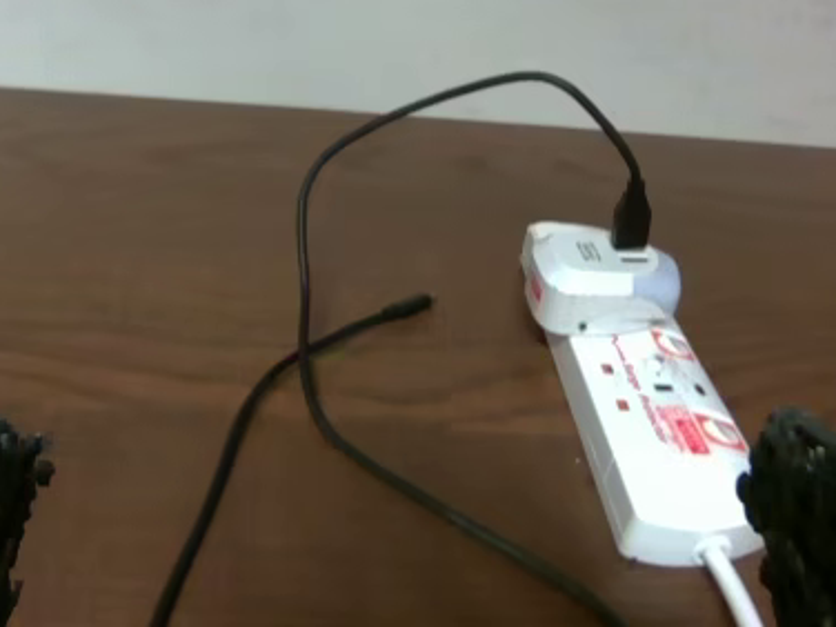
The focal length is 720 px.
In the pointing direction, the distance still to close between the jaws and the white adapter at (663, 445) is 0.154 m.
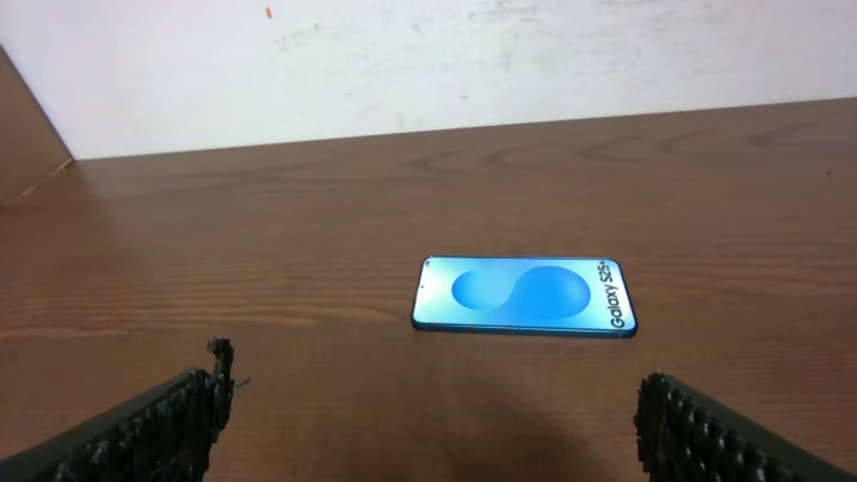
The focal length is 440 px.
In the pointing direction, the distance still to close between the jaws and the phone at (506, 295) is 0.207 m.
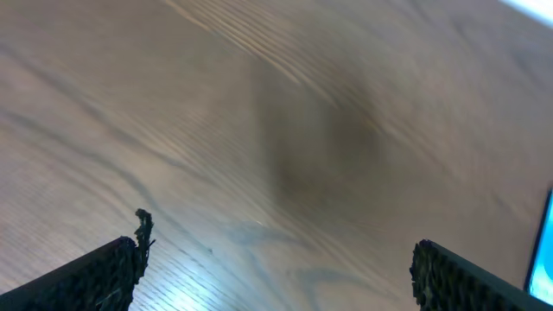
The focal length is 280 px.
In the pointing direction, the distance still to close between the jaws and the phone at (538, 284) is 0.174 m.
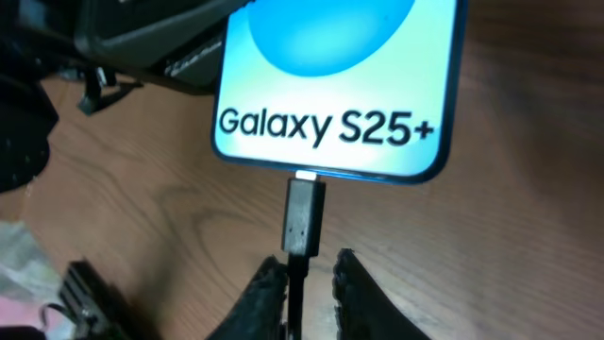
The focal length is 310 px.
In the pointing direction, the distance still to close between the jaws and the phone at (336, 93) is 0.011 m.
